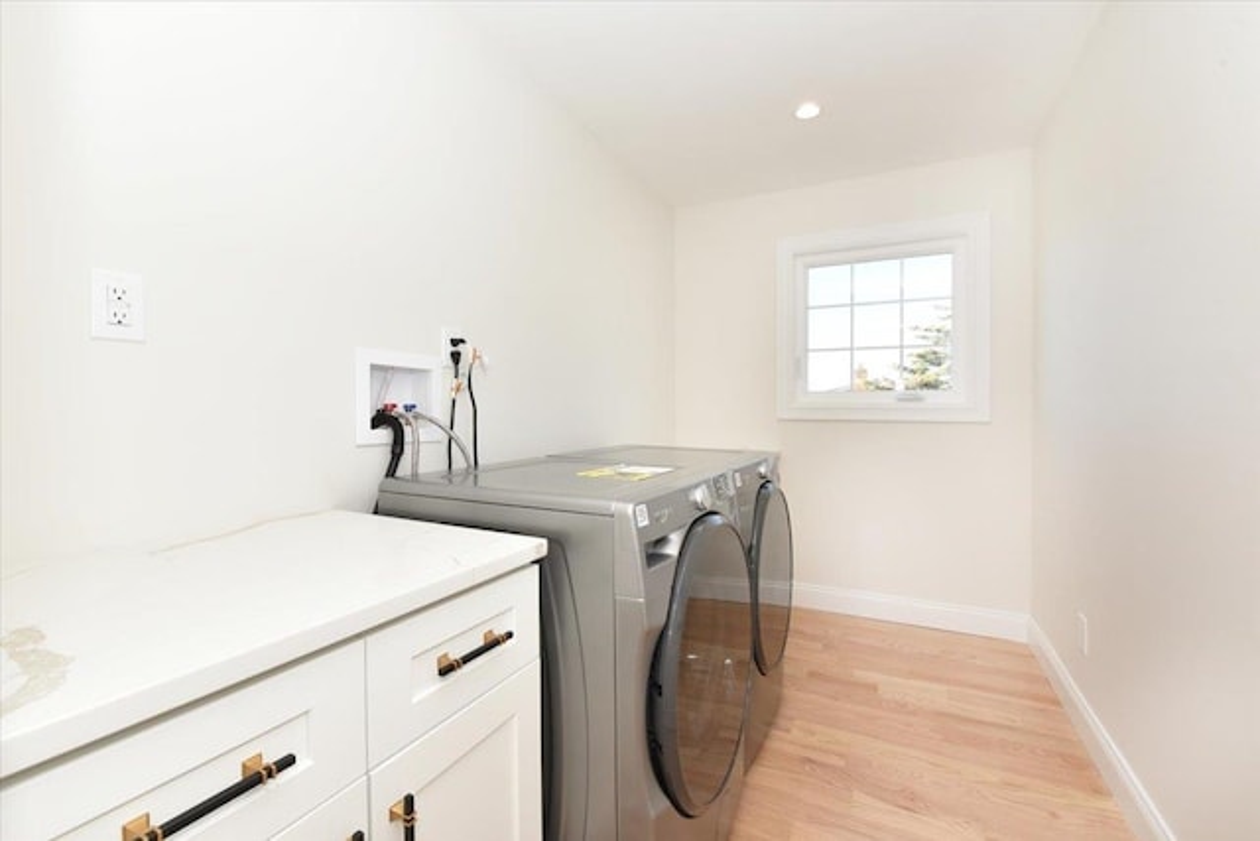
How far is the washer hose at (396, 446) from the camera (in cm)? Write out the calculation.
Edge pixels: (376, 409), (395, 475)
Real size ≈ 18.1 cm
Apparent size = √((395 − 376)² + (475 − 409)²) = 69 px
Focal length ≈ 560 px
Depth = focal length × real size / apparent size = 560 × 18.1 / 69 = 146.9 cm
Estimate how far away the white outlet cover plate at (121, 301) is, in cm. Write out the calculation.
Edge pixels: (117, 271), (117, 340)
Real size ≈ 12.0 cm
Apparent size = 340 − 271 = 69 px
Depth = focal length × real size / apparent size = 560 × 12.0 / 69 = 97.4 cm
